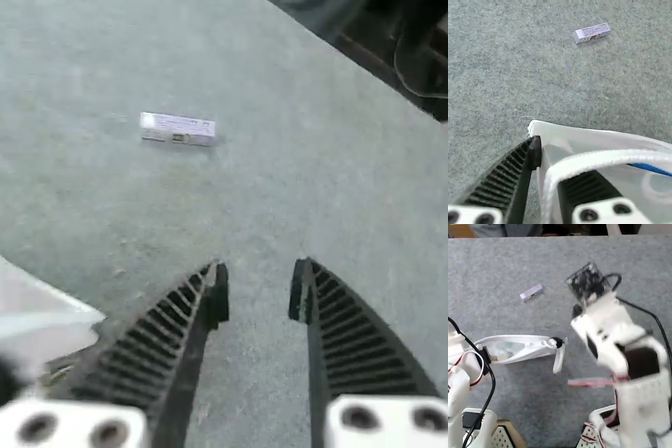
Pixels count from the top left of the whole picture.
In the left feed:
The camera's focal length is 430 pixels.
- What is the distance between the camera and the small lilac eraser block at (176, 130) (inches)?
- About 14.5 inches from the camera.
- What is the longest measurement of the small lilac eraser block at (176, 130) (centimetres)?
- That's around 6.2 centimetres.
